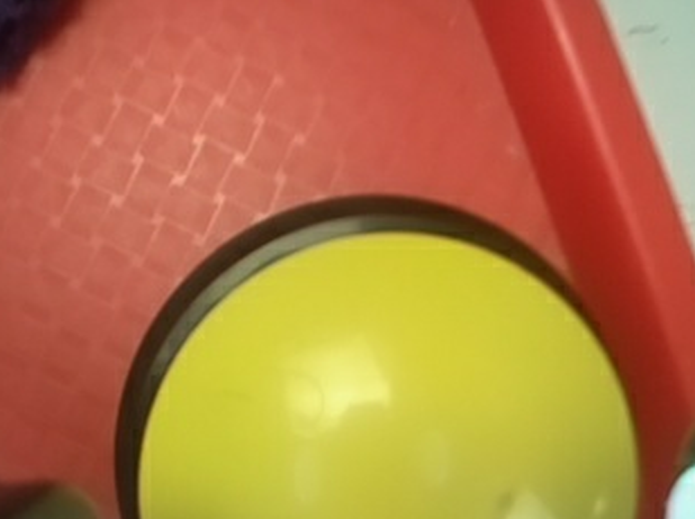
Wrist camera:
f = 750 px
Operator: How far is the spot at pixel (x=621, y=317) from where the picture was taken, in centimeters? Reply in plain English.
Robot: The spot at pixel (x=621, y=317) appears at a camera distance of 13.1 cm.
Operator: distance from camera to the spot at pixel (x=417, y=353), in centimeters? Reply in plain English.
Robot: Along the camera's viewing axis, the spot at pixel (x=417, y=353) is 10.1 cm out.
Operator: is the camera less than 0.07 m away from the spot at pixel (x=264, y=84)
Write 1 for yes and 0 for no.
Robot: 0
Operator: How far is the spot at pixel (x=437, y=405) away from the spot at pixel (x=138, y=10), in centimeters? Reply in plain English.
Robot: Measured in 3D, the distance from the spot at pixel (x=437, y=405) to the spot at pixel (x=138, y=10) is 9.3 cm.
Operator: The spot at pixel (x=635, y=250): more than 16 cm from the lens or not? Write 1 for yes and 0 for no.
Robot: 0
